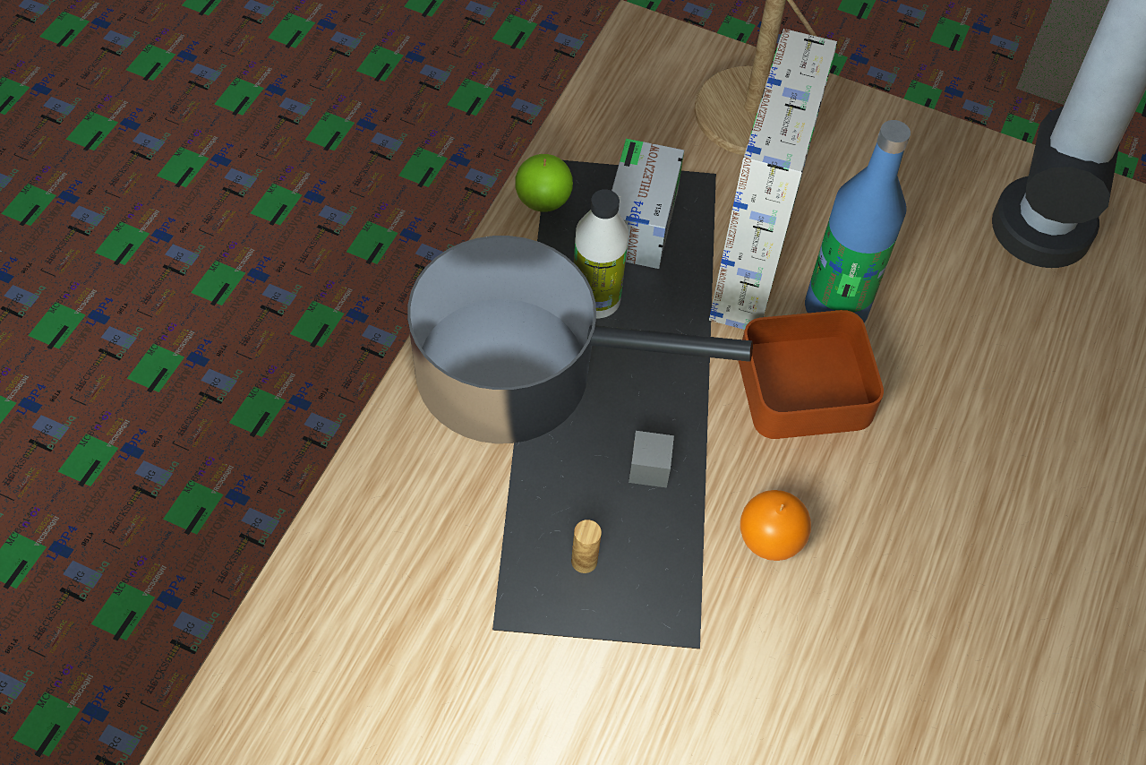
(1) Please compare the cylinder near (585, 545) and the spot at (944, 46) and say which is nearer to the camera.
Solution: Closer: the cylinder near (585, 545)
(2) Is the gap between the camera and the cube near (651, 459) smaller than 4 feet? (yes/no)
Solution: no
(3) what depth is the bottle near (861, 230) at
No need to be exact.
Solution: It's roughly 5 feet from the lens.
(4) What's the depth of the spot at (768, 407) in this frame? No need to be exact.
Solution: It's 5 feet away.
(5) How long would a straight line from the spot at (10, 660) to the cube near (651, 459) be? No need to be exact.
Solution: About 4 feet, straight-line.
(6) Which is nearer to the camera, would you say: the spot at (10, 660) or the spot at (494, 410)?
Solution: The spot at (494, 410) sits closer.
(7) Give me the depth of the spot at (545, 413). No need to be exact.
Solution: About 5 feet.
